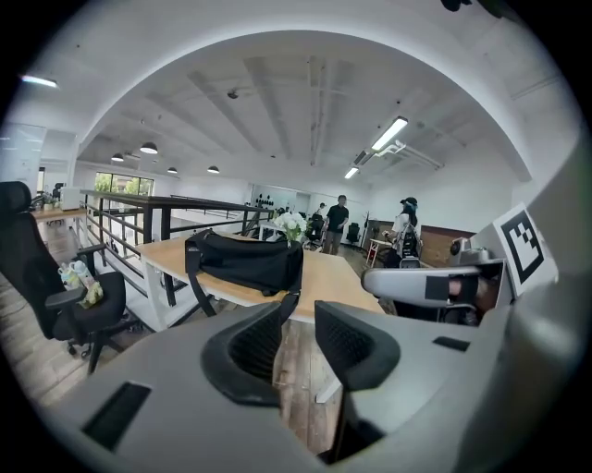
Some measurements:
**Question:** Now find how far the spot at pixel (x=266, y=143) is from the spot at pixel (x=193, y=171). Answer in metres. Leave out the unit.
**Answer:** 3.40

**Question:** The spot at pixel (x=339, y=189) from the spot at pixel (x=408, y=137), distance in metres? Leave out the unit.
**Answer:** 3.49

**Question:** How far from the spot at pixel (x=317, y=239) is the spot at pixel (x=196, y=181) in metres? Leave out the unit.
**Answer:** 5.51

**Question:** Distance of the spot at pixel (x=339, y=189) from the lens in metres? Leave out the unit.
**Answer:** 5.56

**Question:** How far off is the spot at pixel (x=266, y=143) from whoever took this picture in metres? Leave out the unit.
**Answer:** 4.46

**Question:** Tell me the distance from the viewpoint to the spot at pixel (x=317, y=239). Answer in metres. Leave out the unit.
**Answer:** 4.28

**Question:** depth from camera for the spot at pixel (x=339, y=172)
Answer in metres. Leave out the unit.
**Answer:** 5.47

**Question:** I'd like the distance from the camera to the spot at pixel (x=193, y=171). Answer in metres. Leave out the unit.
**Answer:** 4.89

